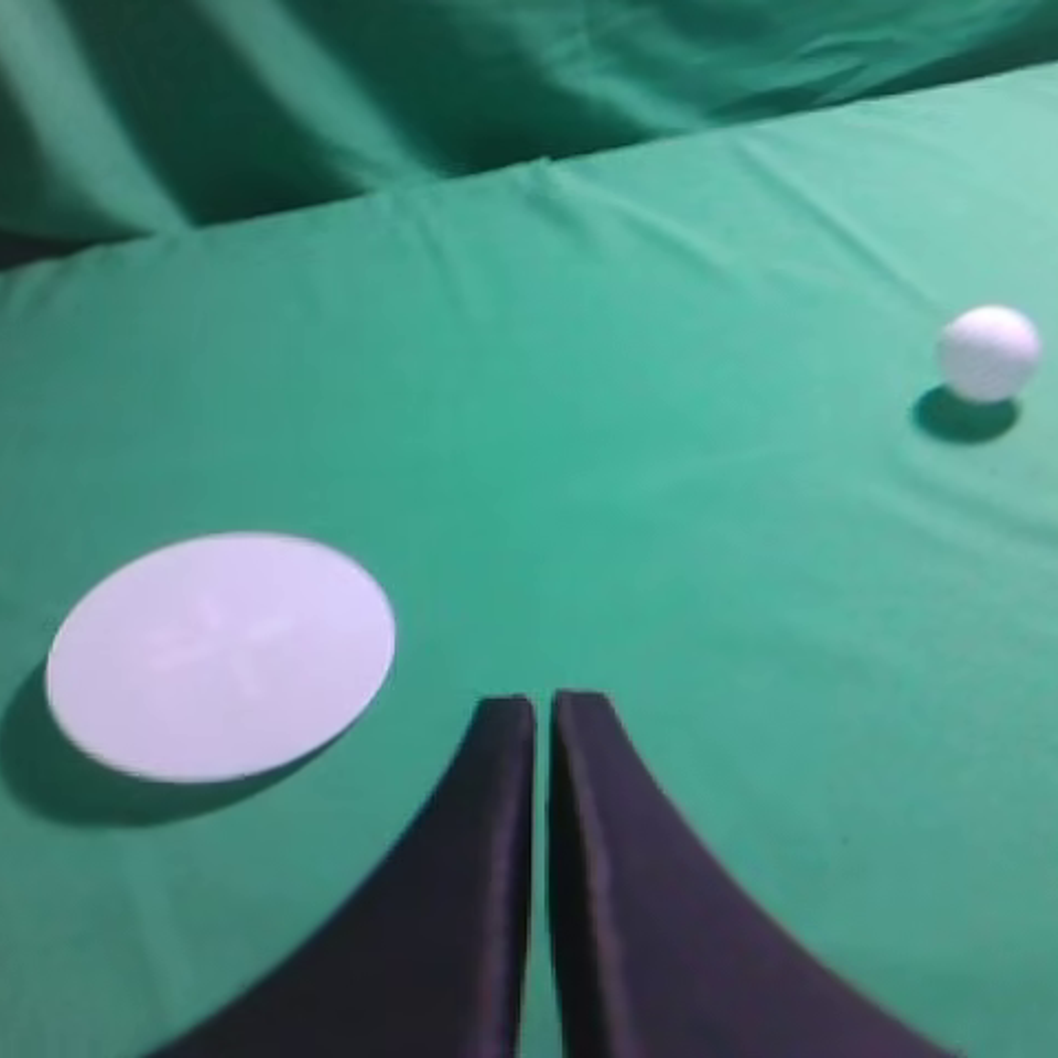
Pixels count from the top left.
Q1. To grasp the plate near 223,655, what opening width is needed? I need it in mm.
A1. 120 mm

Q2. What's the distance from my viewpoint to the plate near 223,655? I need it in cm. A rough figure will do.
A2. 39 cm

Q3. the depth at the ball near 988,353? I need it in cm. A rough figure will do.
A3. 45 cm

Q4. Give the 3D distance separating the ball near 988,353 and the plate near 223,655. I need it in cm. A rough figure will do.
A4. 33 cm

